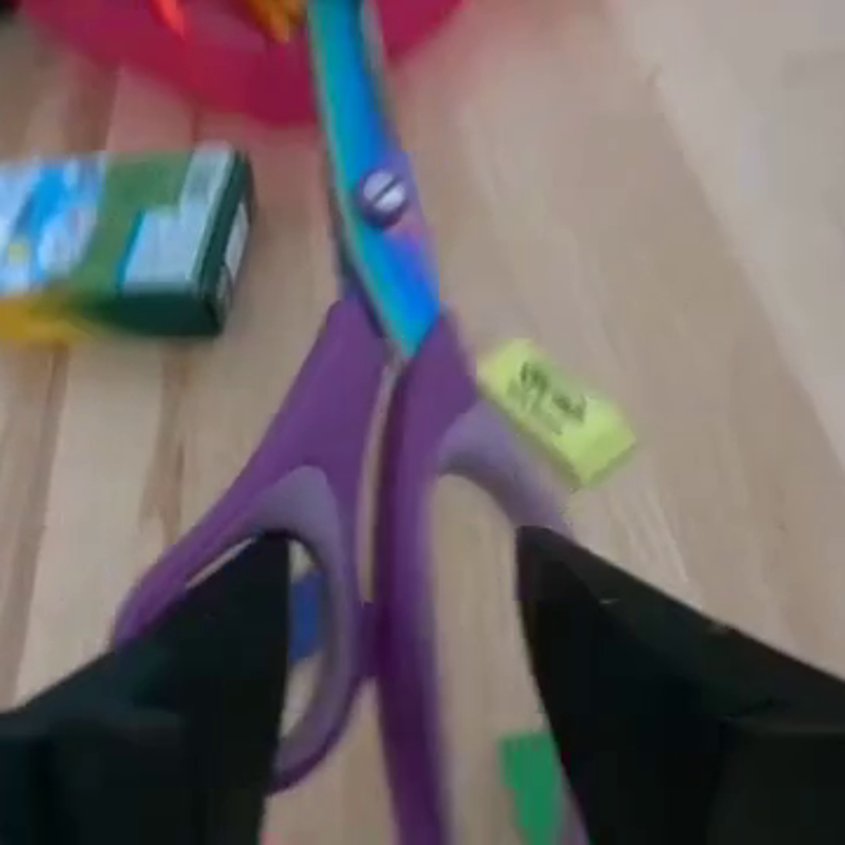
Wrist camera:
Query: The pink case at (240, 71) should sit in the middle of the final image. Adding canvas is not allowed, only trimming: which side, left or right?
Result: right
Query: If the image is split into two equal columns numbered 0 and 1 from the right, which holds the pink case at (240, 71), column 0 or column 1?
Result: column 1
